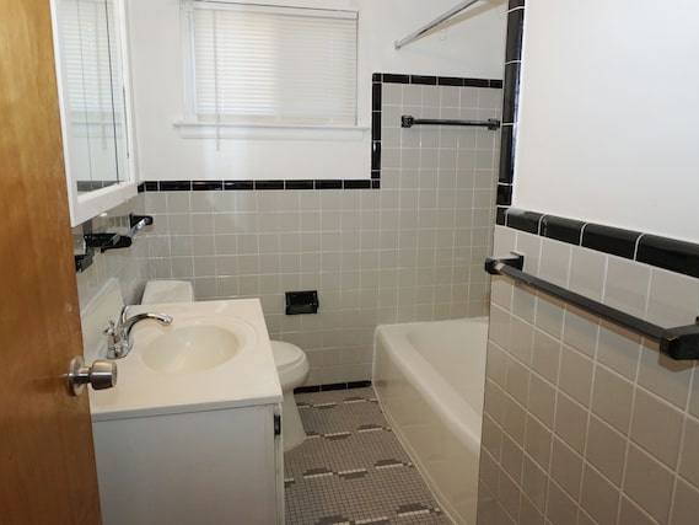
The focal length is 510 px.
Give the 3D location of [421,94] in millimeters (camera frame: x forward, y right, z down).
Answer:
(2672, 379, -880)

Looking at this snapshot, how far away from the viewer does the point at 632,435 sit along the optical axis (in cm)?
92

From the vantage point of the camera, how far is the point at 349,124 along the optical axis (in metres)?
2.61

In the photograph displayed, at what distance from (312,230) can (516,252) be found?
1.60 meters

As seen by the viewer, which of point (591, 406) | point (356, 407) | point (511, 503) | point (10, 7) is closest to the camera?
point (10, 7)

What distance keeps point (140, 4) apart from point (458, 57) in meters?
1.57

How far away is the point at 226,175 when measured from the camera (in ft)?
8.37

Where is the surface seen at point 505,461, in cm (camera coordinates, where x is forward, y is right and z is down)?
(132, 40, 52)

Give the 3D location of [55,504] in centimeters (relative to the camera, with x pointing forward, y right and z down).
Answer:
(79, -45, 37)

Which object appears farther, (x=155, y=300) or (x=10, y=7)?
(x=155, y=300)

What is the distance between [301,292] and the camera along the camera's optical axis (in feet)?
9.03

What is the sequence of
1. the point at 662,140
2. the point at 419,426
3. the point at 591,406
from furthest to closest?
1. the point at 419,426
2. the point at 591,406
3. the point at 662,140

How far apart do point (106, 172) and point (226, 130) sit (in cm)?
108

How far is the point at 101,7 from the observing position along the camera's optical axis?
1.50 metres

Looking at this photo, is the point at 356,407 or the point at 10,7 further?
the point at 356,407

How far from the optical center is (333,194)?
8.76ft

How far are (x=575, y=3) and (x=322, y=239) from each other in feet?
6.03

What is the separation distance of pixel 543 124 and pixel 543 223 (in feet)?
0.72

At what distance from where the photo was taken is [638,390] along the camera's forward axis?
90cm

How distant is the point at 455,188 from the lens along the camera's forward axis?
111 inches

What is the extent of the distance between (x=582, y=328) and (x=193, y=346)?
1.33 meters

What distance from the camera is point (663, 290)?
83cm

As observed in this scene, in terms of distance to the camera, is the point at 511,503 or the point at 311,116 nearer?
the point at 511,503
